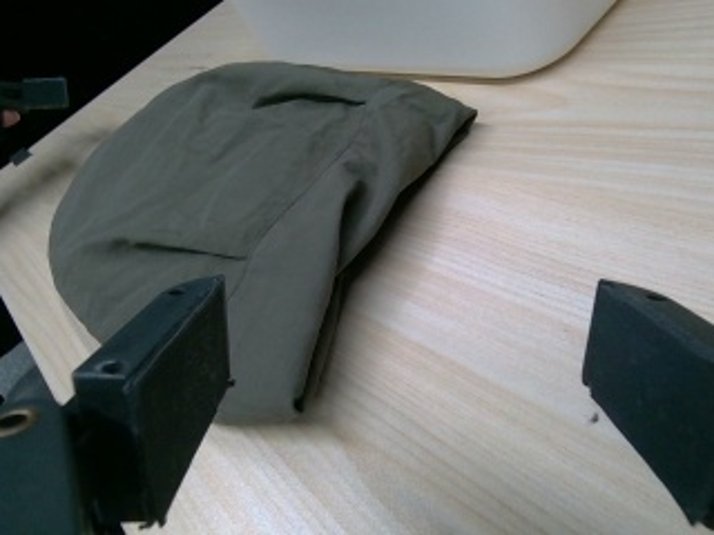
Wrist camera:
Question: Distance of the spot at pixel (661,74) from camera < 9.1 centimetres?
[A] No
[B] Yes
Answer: [A] No

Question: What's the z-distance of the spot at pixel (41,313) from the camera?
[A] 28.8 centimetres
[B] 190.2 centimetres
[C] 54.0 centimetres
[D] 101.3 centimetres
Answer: [A] 28.8 centimetres

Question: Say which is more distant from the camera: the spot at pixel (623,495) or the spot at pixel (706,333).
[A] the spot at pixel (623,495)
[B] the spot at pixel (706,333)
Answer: [A] the spot at pixel (623,495)

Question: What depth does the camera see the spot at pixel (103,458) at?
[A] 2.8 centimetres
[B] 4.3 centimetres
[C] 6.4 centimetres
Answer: [C] 6.4 centimetres

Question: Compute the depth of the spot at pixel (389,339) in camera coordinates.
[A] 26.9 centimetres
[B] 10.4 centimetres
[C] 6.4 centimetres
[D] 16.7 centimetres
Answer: [D] 16.7 centimetres

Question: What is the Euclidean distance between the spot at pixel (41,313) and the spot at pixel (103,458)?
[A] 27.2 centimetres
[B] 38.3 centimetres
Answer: [A] 27.2 centimetres

